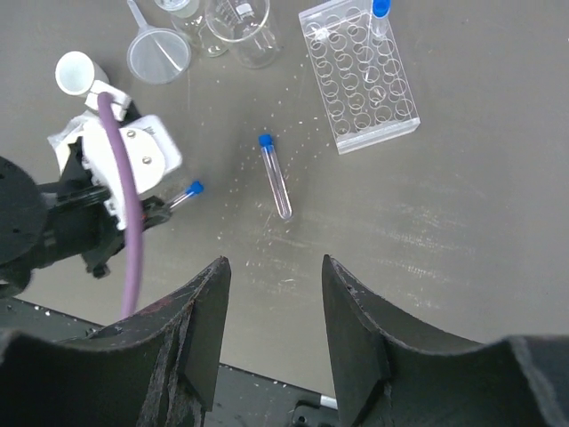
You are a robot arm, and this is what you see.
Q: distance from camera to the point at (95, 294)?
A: 40.7 cm.
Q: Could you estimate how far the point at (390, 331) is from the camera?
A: 7.5 cm.
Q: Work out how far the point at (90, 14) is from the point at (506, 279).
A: 53.1 cm.
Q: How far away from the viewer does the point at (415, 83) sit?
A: 33.6 cm.
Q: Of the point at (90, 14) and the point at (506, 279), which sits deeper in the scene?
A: The point at (90, 14).
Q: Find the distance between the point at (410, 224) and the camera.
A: 34.0 cm.
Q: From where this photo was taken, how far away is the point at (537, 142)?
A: 31.7 cm.
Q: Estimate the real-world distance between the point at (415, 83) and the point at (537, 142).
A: 12.4 cm.
